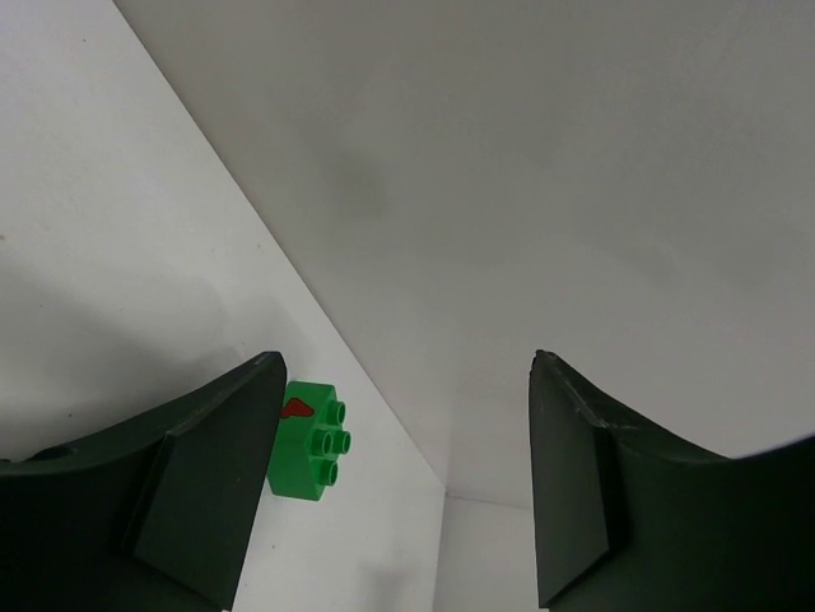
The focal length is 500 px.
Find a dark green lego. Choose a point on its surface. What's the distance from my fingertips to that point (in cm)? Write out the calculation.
Where the fingertips would meet: pixel (387, 366), depth: about 14.9 cm
Dark green lego: pixel (312, 439), depth: about 18.1 cm
Forward = object depth - fingertip depth = 18.1 - 14.9 = 3.2 cm
Right of the fingertips: about -2.8 cm
Down from the fingertips: about 3.0 cm
Total distance = sqrt(forward^2 + right^2 + down^2) = sqrt(3.2^2 + (-2.8)^2 + 3.0^2) = 5.2 cm
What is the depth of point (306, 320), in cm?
21.5
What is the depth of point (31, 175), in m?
0.091
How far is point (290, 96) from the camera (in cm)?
12.6
